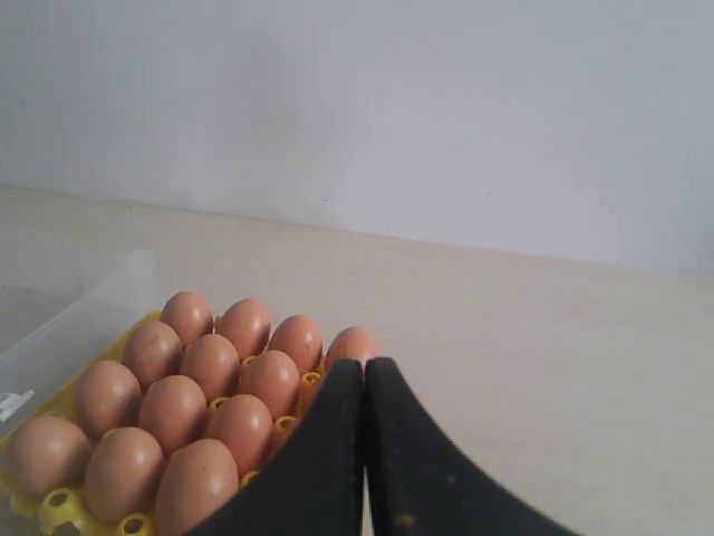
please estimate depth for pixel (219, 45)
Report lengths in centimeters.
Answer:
64.7 cm
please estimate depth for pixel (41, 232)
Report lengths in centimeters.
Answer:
67.9 cm
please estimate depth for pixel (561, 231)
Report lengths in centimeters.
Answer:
69.7 cm
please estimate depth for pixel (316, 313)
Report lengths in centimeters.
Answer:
57.2 cm
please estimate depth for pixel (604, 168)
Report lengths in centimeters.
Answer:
65.0 cm
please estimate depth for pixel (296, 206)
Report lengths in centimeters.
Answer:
73.6 cm
